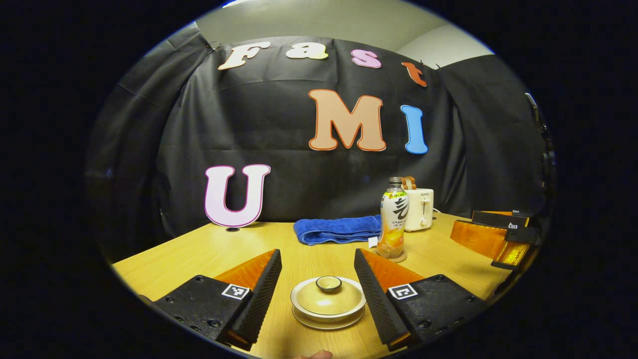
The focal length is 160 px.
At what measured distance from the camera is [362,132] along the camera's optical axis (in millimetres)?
614

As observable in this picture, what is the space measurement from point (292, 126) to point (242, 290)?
2.094 ft

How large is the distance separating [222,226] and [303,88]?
0.74 metres

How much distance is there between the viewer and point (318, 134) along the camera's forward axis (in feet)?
1.98

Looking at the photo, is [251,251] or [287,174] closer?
[251,251]

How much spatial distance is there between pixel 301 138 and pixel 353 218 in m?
0.40

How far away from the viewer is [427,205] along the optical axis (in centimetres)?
42.4

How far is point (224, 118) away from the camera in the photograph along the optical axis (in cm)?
58.2

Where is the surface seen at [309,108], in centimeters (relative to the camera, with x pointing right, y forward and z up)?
(-3.9, 60.4, 34.1)

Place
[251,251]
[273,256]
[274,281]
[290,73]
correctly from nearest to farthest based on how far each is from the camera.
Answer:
1. [274,281]
2. [273,256]
3. [251,251]
4. [290,73]

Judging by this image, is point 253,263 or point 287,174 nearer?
point 253,263

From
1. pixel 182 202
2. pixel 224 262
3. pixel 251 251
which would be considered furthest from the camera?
pixel 182 202

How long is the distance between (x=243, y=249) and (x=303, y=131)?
51.8 centimetres

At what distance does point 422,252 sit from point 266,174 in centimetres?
60.8

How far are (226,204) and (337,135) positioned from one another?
0.57 metres

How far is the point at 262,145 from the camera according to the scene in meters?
0.61

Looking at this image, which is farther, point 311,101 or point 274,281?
point 311,101

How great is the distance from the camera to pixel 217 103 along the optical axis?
1.852ft

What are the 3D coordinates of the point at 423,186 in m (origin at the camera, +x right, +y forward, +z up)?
(0.474, 0.612, -0.030)

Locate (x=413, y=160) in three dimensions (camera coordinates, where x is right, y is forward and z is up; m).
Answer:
(0.442, 0.642, 0.109)

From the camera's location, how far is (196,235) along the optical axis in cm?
37.2

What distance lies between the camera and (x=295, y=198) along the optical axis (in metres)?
0.63

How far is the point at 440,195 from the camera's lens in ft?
2.04
